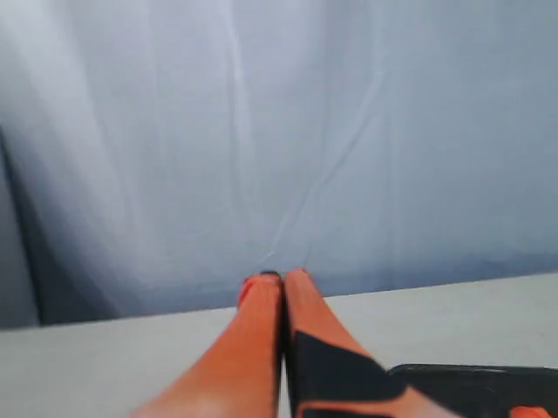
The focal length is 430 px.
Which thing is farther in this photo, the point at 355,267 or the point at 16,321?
the point at 16,321

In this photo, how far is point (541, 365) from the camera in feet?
1.92

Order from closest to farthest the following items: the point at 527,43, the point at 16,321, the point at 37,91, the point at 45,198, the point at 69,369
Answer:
the point at 69,369
the point at 37,91
the point at 45,198
the point at 527,43
the point at 16,321

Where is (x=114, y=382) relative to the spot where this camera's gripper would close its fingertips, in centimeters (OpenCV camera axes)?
(-21.3, 21.9, 44.1)

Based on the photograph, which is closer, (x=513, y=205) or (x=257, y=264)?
(x=257, y=264)

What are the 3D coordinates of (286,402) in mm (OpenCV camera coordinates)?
(10, 257, 521)

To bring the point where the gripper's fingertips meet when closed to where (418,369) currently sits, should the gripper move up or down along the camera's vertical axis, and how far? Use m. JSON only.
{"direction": "down", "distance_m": 0.170}

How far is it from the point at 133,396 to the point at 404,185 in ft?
1.92

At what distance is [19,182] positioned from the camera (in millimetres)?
771

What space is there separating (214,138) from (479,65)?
508 millimetres

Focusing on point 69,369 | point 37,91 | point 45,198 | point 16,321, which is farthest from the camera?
point 16,321

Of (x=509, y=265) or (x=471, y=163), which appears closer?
(x=471, y=163)

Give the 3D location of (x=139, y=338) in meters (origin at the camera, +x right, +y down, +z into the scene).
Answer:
(-0.212, 0.227, 0.659)

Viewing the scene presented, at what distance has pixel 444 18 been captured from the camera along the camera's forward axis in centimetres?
77.3

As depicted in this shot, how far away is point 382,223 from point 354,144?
17.1 centimetres

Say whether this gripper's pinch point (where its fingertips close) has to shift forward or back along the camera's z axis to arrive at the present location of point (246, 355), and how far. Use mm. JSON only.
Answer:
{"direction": "back", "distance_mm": 44}

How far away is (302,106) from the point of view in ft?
2.50

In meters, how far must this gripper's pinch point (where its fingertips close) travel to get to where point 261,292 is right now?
0.02

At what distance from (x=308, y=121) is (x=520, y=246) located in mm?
531

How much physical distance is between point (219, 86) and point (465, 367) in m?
0.54

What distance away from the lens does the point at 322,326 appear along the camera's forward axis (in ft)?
0.28

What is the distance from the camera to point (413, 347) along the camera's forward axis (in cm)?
62.8

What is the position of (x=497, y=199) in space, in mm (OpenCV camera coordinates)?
(442, 21, 873)

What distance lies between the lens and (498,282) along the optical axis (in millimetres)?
822

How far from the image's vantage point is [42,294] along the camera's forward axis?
101.7cm

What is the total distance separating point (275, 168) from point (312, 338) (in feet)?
2.31

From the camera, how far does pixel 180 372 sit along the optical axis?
0.58 meters
